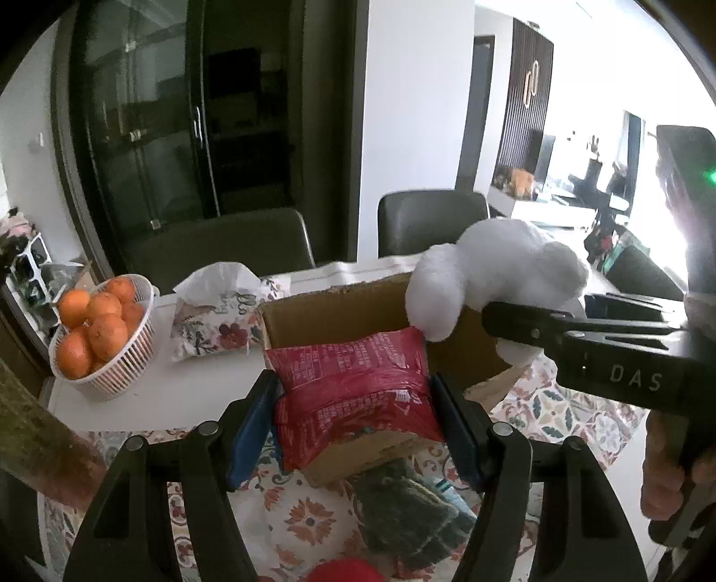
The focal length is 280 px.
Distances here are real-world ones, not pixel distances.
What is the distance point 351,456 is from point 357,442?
35mm

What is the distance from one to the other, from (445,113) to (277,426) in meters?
1.575

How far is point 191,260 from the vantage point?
0.487 m

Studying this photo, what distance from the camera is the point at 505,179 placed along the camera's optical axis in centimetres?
226.1

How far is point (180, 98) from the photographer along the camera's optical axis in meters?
0.802

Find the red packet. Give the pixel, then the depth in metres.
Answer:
(353,389), 0.092 metres

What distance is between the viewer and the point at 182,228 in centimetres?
47.1

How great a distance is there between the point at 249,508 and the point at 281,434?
0.248 meters

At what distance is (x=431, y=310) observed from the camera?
0.120m

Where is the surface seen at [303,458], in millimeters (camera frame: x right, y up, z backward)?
(-19, -55, -87)

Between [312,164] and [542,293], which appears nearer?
[542,293]

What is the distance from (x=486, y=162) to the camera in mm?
2394

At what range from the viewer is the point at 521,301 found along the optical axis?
4.99 inches

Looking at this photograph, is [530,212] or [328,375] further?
[530,212]

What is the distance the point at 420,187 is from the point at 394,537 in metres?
1.553

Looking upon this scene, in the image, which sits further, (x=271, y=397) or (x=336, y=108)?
(x=336, y=108)

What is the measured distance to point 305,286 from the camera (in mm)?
518

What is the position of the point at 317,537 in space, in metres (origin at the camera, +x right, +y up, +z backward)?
(-0.040, -0.250, -0.214)
